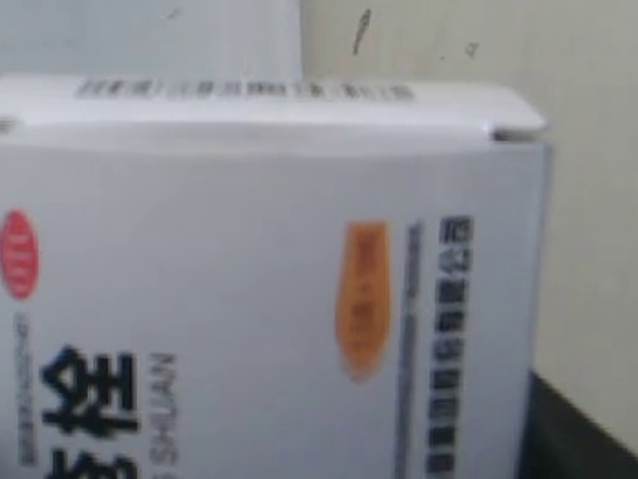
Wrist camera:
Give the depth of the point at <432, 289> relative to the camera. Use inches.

3.6 in from the camera.

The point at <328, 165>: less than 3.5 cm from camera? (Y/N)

N.

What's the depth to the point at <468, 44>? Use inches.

The depth is 10.2 in.

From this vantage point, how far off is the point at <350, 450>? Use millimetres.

It's about 98 mm away.

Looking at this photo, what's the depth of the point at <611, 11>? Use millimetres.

260 mm, roughly.

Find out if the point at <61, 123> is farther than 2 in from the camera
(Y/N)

Y.

